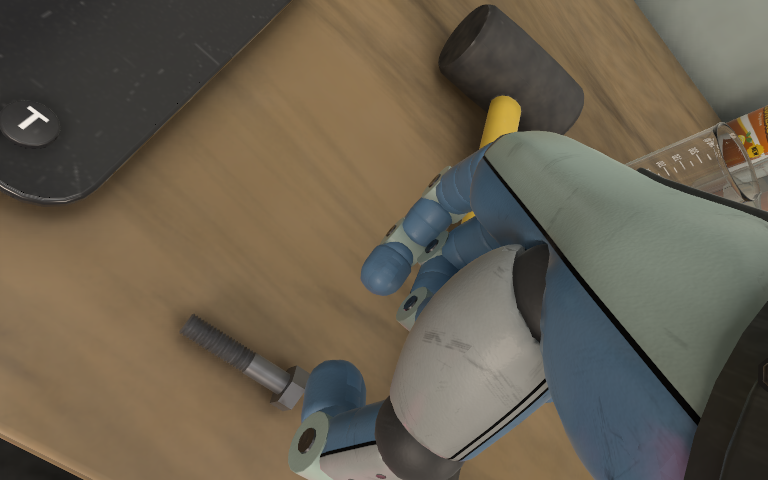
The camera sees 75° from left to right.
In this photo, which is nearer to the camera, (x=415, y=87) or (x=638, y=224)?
(x=638, y=224)

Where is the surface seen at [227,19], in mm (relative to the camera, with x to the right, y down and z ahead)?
(-76, -108, 243)

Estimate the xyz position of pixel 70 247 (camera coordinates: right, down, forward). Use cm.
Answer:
(-12.0, 0.3, 19.0)

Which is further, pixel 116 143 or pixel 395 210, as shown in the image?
pixel 395 210

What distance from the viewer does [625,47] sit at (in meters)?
0.602

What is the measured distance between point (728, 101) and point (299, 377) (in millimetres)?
793

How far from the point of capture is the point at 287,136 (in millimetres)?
266

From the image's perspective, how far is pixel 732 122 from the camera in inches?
27.06

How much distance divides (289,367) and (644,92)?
56.2cm

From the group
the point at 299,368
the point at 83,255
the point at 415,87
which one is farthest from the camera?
the point at 415,87

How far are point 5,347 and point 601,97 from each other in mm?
531

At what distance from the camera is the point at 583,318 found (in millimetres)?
62

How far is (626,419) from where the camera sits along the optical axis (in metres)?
0.056

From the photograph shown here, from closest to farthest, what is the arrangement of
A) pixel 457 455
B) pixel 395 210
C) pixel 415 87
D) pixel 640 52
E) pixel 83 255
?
pixel 457 455
pixel 83 255
pixel 395 210
pixel 415 87
pixel 640 52

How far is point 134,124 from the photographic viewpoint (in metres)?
0.201

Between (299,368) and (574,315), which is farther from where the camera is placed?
(299,368)

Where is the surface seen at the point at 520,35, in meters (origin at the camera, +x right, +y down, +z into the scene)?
(0.091, -0.137, 0.334)

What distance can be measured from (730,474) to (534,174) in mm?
60

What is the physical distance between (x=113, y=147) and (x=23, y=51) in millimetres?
45

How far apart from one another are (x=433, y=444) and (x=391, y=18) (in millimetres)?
324

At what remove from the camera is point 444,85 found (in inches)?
14.27

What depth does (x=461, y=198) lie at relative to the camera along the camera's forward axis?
0.138m

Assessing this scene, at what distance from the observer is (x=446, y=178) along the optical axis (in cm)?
14.3
